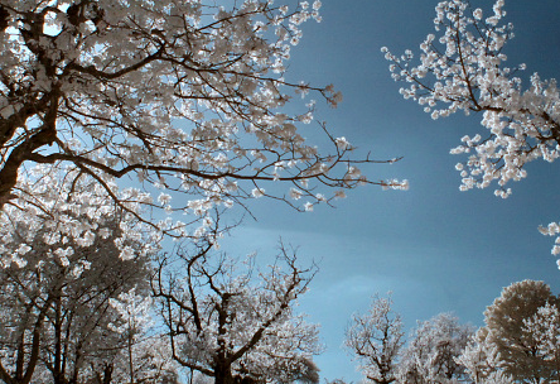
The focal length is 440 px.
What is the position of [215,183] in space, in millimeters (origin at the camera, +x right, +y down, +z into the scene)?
(-662, -129, 4937)

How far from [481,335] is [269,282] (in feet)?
57.4

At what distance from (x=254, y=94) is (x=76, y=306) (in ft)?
36.6

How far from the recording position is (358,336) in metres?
30.1

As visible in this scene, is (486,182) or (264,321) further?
(264,321)

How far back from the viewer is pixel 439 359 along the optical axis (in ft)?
113

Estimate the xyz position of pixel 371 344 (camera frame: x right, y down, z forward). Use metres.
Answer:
(6.17, 9.59, 29.67)

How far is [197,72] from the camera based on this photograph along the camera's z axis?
3685 millimetres

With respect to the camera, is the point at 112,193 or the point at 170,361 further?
the point at 170,361

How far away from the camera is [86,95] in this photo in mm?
4341

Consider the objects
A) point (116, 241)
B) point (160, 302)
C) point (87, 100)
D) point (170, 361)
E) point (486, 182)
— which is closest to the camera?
point (87, 100)

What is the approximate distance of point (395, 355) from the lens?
1171 inches

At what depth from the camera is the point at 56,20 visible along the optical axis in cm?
398

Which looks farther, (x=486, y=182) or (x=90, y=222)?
(x=486, y=182)

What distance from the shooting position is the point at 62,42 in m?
3.43

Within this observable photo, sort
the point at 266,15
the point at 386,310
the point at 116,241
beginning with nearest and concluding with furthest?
1. the point at 266,15
2. the point at 116,241
3. the point at 386,310

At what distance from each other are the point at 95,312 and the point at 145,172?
10865mm

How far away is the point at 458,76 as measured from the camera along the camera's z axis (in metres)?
8.21

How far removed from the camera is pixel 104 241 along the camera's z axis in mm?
13806

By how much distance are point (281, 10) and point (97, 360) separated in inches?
734

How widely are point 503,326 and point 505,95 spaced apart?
86.5 feet

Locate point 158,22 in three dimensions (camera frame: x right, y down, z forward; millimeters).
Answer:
(-963, -1392, 3560)

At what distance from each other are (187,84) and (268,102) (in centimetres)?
91
